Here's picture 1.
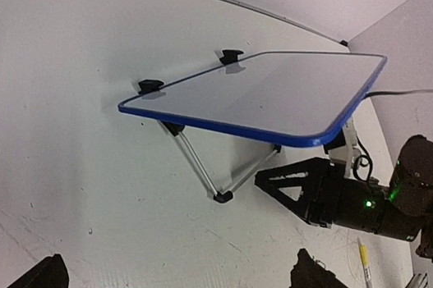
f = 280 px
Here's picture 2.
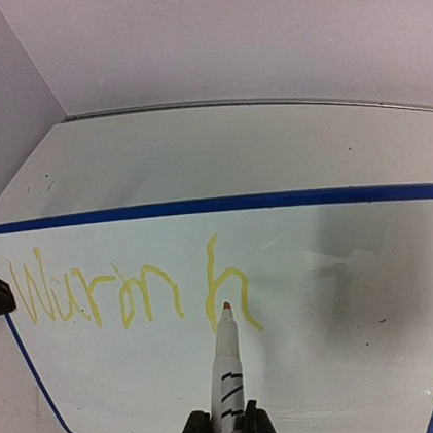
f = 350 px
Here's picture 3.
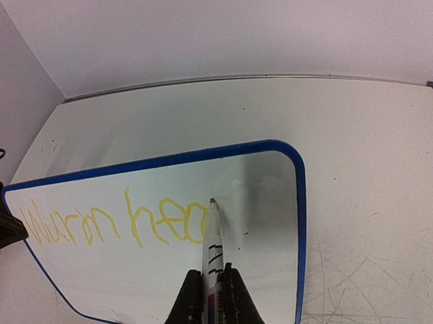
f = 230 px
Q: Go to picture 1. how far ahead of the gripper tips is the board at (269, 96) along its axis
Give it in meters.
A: The gripper's remaining advance to be level with the board at (269, 96) is 0.149 m.
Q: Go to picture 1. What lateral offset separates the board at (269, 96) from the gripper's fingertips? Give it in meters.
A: The left/right gap between the gripper fingers and the board at (269, 96) measures 0.072 m to the right.
